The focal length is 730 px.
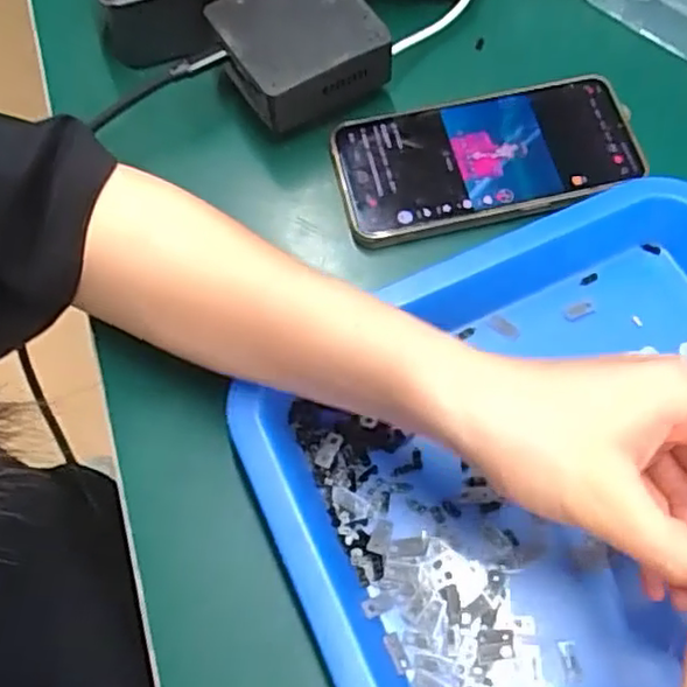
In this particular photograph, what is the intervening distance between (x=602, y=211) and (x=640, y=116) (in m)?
0.189

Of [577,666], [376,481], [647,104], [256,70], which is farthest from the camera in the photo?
[647,104]

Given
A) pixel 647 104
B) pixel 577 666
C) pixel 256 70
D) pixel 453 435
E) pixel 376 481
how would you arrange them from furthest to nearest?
pixel 647 104
pixel 256 70
pixel 376 481
pixel 577 666
pixel 453 435

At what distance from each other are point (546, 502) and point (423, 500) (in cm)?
10.1

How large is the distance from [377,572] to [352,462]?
4.8 cm

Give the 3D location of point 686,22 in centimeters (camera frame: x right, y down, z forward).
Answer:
(21.7, -20.3, 43.3)

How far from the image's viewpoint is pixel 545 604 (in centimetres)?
30.2

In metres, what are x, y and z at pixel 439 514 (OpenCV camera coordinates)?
(0.043, 0.075, 0.323)

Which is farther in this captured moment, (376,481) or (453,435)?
(376,481)

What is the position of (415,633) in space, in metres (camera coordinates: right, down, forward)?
(0.031, 0.119, 0.303)

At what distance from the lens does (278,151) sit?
16.36 inches

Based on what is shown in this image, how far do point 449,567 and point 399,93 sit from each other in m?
0.270

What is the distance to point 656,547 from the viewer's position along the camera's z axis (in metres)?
0.223

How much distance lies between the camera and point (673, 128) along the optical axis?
0.500 m

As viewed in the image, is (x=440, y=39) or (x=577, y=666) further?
(x=440, y=39)

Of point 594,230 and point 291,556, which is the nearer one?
point 291,556

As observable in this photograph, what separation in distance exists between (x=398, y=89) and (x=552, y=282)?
15.4 cm

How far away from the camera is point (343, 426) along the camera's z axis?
33.6 centimetres

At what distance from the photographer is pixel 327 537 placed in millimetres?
318

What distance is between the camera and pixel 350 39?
0.380 metres

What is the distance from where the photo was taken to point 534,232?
35.0cm

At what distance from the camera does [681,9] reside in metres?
0.433

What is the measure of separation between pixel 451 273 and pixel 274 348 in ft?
0.343
